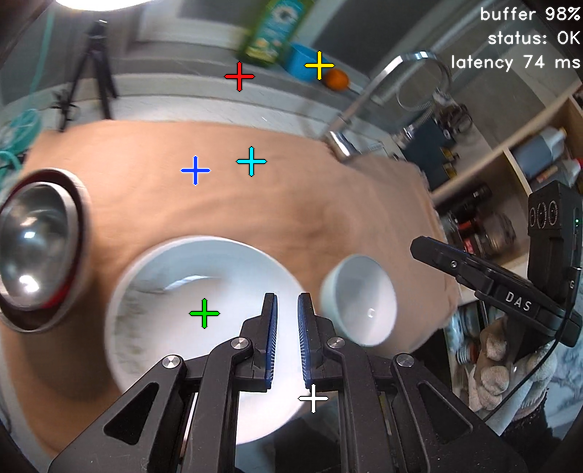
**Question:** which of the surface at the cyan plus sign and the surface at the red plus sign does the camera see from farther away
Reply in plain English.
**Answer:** Looks like the surface at the red plus sign.

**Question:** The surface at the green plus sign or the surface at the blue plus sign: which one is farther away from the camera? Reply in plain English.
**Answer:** Probably the surface at the blue plus sign.

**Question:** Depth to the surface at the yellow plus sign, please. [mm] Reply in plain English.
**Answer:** Approximately 392 millimetres.

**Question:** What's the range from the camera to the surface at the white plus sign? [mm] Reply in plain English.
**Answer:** I'd estimate 220 millimetres.

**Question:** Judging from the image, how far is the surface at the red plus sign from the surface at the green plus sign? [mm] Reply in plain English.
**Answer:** About 449 millimetres.

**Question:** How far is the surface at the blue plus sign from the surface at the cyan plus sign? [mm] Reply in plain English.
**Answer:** I'd say 89 millimetres.

